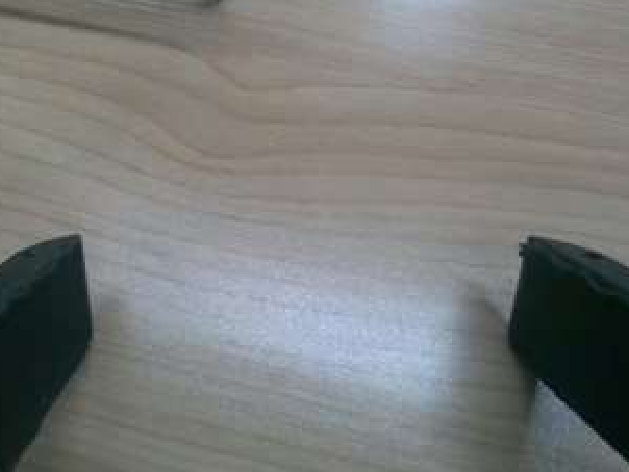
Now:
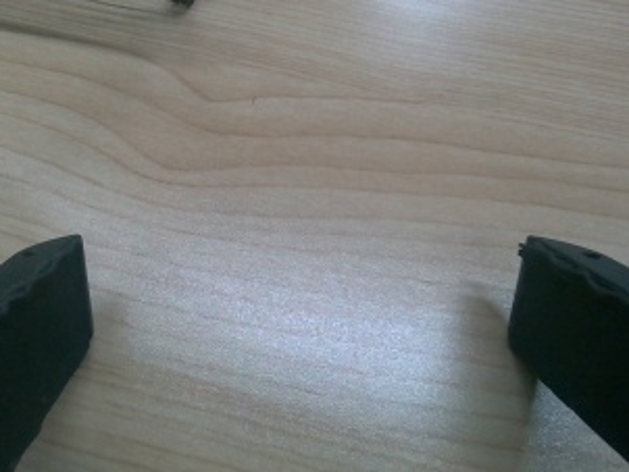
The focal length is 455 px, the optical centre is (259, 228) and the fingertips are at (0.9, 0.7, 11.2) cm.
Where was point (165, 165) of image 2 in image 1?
[205, 152]
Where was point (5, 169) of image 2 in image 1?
[47, 157]
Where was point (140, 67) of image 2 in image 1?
[175, 57]
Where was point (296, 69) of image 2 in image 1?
[329, 59]
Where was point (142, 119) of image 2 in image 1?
[180, 108]
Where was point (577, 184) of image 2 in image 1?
[611, 170]
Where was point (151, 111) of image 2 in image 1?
[188, 99]
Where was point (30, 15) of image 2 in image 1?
[62, 7]
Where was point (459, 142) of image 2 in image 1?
[493, 129]
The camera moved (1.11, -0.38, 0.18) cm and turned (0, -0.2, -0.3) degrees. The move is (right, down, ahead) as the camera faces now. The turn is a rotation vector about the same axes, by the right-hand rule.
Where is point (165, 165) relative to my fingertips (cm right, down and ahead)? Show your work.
Same point in image 1: (205, 152)
Lens distortion: small
With the camera's turn undone = (205, 152) rotated by (0, 0.2, 0.3) degrees = (207, 152)
Disparity in x = 207 - 165 = 42 px
Pixels from centre = 207 - 259 = -52 px
Depth = (focal length × move right - pixels from centre × move ahead) / disparity = (455 × 1.11 - (-52) × 0.18) / 42 = (505.05 - (-9.36)) / 42 = 514.41 / 42 = 12.2 cm
Right of the camera = (x - centre x) × depth / focal length = (165 - 259) × 12.2 / 455 = -2.5 cm
Down from the camera = (y - centre y) × depth / focal length = (165 - 228) × 12.2 / 455 = -1.7 cm
From the fingertips = (right, down, depth) - fingertips = (-2.5, -1.7, 12.2) - (0.9, 0.7, 11.2) = (-3.4, -2.4, 1.0) cm
Between the fingers? no
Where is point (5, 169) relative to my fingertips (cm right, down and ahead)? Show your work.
Same point in image 1: (47, 157)
Lens distortion: small
With the camera's turn undone = (47, 157) rotated by (0, 0.2, 0.3) degrees = (49, 156)
Disparity in x = 49 - 5 = 44 px
Pixels from centre = 49 - 259 = -210 px
Depth = (focal length × move right - pixels from centre × move ahead) / disparity = (455 × 1.11 - (-210) × 0.18) / 44 = (505.05 - (-37.8)) / 44 = 542.85 / 44 = 12.3 cm
Right of the camera = (x - centre x) × depth / focal length = (5 - 259) × 12.3 / 455 = -6.9 cm
Down from the camera = (y - centre y) × depth / focal length = (169 - 228) × 12.3 / 455 = -1.6 cm
From the fingertips = (right, down, depth) - fingertips = (-6.9, -1.6, 12.3) - (0.9, 0.7, 11.2) = (-7.8, -2.3, 1.1) cm
Between the fingers? no
